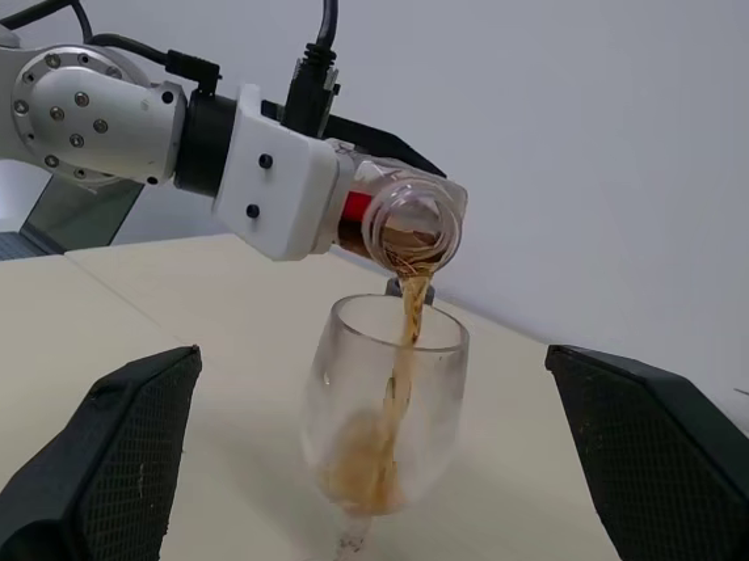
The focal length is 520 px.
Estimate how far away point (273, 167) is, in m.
0.181
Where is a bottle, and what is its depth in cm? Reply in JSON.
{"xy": [403, 212], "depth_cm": 19.3}
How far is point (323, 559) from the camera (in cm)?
29.4
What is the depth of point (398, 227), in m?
0.195
